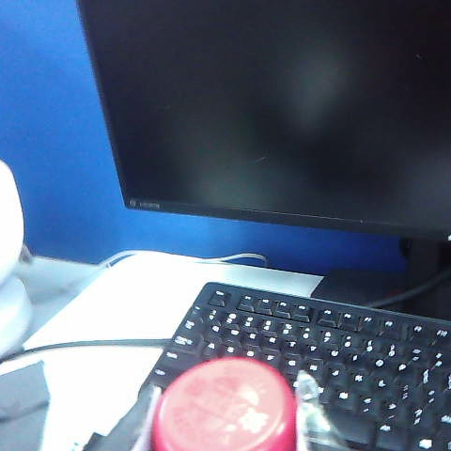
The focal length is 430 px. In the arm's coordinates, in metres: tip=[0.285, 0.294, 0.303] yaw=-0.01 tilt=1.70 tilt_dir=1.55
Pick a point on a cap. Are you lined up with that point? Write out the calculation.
Cap: at (225, 407)
Spot straight below the gripper: (227, 390)
Error right in the picture ~ 0.000 m
Error up in the picture ~ -0.006 m
Picture right, in the arm's axes = (cos(yaw), sin(yaw)) = (cos(-0.01), sin(-0.01)) = (1.000, -0.010)
Picture up, in the arm's axes = (-sin(yaw), cos(yaw)) = (0.010, 1.000)
Move = error right * picture right + error up * picture up = 0.000 * (1.000, -0.010) + (-0.006) * (0.010, 1.000) = (0.000, -0.006) m
New position = tip + move = (0.285, 0.294) + (0.000, -0.006) = (0.285, 0.288) m
Length of the move = sqrt(0.000**2 + (-0.006)**2) = 0.006 m
Lined up (within 0.02 m)? 0.006 < 0.02, so yes
